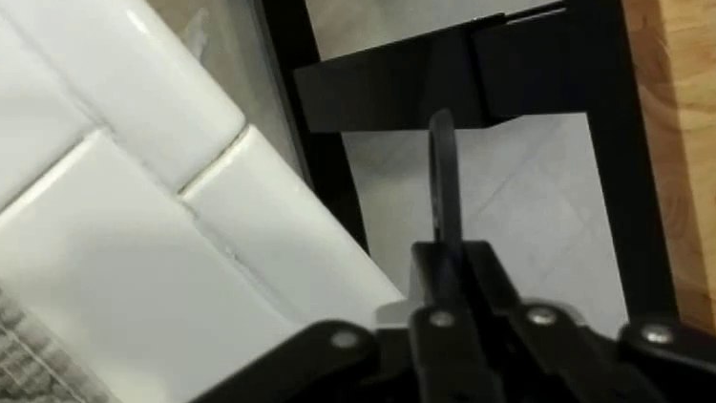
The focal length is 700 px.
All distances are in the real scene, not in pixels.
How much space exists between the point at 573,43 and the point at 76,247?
1.333 feet

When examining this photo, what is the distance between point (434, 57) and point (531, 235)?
36.04 inches

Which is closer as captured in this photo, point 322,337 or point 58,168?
point 322,337

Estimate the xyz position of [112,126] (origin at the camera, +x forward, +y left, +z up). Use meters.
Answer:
(0.244, 0.087, 0.026)

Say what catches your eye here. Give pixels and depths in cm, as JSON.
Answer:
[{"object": "handle", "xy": [445, 175], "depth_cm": 18.5}]

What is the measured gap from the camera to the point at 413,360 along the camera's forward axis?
11.8 centimetres

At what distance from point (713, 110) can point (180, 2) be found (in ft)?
3.021

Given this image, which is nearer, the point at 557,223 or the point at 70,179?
the point at 70,179

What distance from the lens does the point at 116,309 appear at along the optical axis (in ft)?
0.820

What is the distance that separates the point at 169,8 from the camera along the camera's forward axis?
1158 mm

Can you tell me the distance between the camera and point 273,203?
26.9 centimetres

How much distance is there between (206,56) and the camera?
1.187m

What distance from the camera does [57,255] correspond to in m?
0.240

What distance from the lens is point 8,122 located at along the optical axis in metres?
0.230

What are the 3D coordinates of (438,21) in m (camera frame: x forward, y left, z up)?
(1.383, -0.157, 0.354)

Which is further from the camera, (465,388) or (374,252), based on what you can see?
(374,252)

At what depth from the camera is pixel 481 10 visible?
4.684 ft

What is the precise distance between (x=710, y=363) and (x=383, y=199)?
127.5 cm
